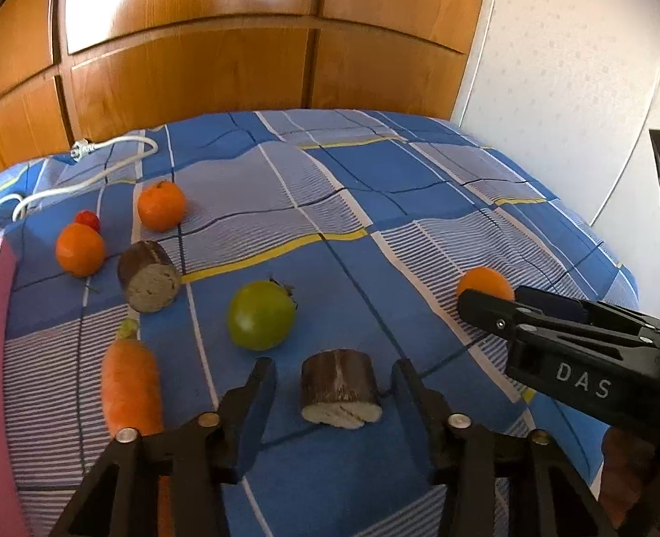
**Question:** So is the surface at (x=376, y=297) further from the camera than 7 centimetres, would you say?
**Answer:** yep

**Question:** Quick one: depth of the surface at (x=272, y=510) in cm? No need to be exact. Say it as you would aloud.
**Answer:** eight centimetres

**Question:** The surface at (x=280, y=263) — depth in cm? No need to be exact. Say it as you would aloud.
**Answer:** seventeen centimetres

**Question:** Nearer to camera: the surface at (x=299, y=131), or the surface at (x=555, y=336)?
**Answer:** the surface at (x=555, y=336)

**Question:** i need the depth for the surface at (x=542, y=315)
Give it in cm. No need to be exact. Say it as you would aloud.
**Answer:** ten centimetres

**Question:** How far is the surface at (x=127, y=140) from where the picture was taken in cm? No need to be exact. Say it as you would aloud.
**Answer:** twenty-seven centimetres

